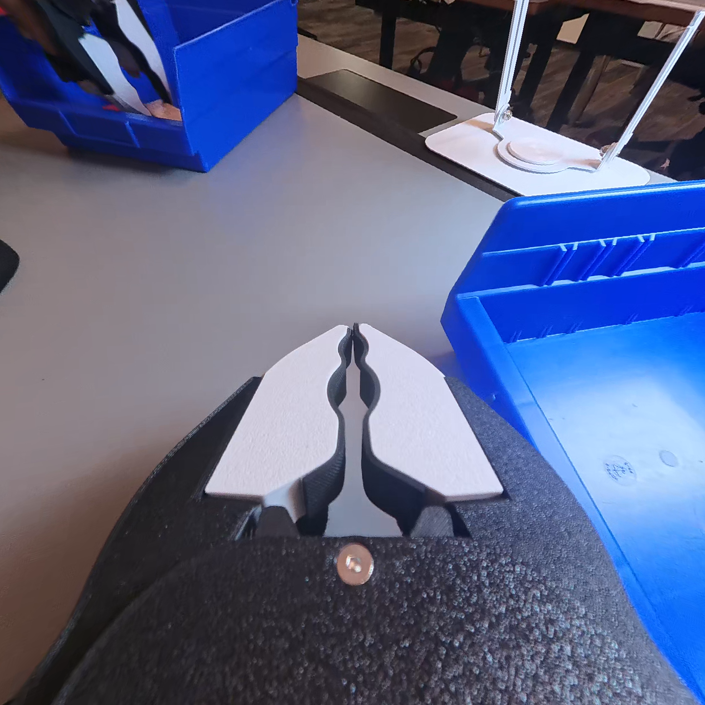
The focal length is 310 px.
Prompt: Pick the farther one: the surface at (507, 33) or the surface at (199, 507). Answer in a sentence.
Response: That's the surface at (507, 33).

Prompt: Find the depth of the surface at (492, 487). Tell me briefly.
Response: Close to 6.5 cm.

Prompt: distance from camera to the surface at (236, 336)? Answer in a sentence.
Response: The depth is 21.9 cm.

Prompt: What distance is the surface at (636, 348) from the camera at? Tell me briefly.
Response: 21.6 cm.

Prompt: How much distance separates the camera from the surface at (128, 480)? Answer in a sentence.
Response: It's roughly 16.6 cm from the lens.

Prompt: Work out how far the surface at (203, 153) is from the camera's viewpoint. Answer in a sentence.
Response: The depth is 31.8 cm.

